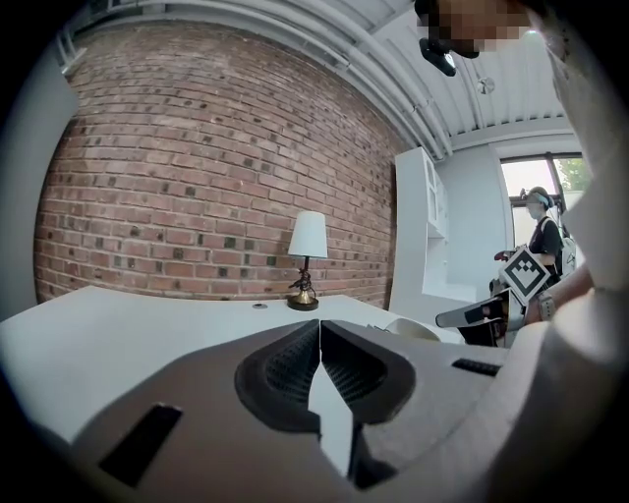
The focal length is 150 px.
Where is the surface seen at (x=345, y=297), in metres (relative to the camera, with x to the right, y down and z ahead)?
(0.155, 0.253, 0.761)

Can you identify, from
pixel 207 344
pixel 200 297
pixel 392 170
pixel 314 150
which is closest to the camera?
pixel 207 344

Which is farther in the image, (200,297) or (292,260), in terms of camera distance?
(292,260)

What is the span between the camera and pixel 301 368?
3.13 inches

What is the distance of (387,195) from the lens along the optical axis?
1.116 m

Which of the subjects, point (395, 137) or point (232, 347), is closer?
point (232, 347)

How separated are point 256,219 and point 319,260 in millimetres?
369

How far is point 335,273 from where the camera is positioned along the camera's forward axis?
2.693ft

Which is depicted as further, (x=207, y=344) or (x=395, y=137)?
(x=395, y=137)

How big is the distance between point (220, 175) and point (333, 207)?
22.39 inches

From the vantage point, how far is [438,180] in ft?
3.987

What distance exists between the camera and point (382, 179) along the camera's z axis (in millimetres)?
1077

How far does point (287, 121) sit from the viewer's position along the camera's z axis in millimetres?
620

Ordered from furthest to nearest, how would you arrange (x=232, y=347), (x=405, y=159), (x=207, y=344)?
(x=405, y=159), (x=207, y=344), (x=232, y=347)

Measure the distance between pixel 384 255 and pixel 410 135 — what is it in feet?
5.580

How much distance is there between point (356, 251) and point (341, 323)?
84.8 cm

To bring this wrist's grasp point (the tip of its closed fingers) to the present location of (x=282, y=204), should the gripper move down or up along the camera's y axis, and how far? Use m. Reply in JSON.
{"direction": "up", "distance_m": 0.254}

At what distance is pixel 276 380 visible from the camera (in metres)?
0.058

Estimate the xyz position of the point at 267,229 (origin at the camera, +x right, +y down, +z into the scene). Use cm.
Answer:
(-20.5, -8.6, 60.7)

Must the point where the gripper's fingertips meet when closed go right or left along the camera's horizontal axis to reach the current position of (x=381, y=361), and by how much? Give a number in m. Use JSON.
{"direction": "right", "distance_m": 0.021}

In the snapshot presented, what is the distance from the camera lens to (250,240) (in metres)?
0.568

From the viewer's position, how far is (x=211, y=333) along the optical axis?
28.9cm

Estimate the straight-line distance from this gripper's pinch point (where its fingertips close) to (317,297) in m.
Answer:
0.643

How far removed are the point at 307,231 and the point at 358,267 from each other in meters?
0.526

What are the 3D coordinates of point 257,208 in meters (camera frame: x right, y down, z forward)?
(-0.242, -0.170, 0.580)

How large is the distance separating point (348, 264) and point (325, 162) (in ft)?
1.994

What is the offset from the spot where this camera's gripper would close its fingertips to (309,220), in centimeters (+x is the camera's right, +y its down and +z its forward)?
(-3.5, -16.1, 43.2)
